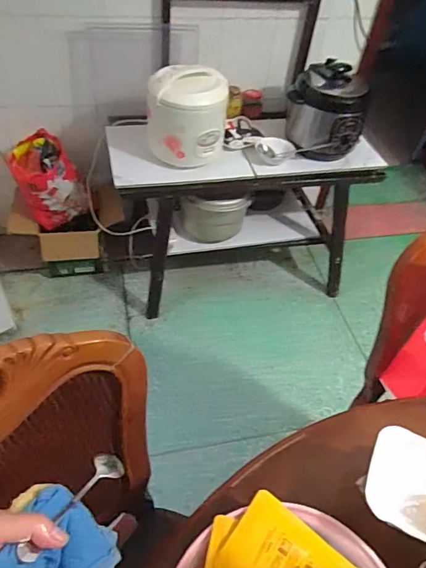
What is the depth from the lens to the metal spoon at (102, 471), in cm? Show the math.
Edges: (16, 554), (118, 458)
Actual size parallel to the image plane ≈ 13.4 cm
Size in pixels = √((118 − 16)² + (554 − 458)²) = 140 px
Focal length ≈ 440 px
Depth = focal length × actual size ÷ size in pixels = 440 × 13.4 ÷ 140 = 42.1 cm
